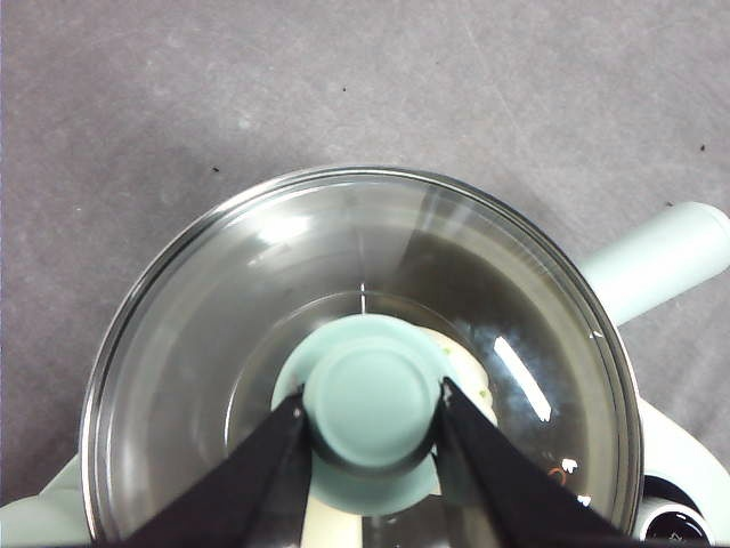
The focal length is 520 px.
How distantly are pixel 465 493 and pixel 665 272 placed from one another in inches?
5.71

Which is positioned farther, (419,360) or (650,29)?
(650,29)

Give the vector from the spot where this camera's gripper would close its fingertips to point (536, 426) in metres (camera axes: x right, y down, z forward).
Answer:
(0.049, 0.017, 0.035)

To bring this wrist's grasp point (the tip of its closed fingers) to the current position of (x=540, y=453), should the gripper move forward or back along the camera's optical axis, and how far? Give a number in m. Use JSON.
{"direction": "forward", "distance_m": 0.032}

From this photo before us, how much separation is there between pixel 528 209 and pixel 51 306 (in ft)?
0.972

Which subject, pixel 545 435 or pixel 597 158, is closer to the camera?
pixel 545 435

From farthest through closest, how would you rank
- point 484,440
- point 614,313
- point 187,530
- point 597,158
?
point 597,158 → point 614,313 → point 484,440 → point 187,530

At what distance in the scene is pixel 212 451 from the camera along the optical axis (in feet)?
0.551

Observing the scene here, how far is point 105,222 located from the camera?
1.061 ft

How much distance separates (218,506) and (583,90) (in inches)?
14.63

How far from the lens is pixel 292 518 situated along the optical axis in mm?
104

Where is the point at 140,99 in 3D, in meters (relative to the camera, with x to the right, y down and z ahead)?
(-0.157, -0.118, 0.351)

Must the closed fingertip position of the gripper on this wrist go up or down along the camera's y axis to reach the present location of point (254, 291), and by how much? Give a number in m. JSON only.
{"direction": "up", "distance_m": 0.024}

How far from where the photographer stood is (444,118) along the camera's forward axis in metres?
0.354

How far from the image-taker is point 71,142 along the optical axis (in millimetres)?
340

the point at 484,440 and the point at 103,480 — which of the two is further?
the point at 103,480

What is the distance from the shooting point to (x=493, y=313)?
0.561 feet

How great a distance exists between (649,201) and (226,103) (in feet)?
0.944

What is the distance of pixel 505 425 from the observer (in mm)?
161

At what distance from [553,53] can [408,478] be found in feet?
1.156

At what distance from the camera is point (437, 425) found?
0.351 ft

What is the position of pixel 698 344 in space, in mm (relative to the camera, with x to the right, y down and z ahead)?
(193, 42, 310)

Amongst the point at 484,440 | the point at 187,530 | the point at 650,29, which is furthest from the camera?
the point at 650,29

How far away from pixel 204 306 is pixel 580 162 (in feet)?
0.907

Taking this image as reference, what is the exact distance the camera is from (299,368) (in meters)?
0.122

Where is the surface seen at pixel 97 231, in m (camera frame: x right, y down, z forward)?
(-0.170, -0.027, 0.321)

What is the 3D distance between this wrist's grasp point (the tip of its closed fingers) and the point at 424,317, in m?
0.061
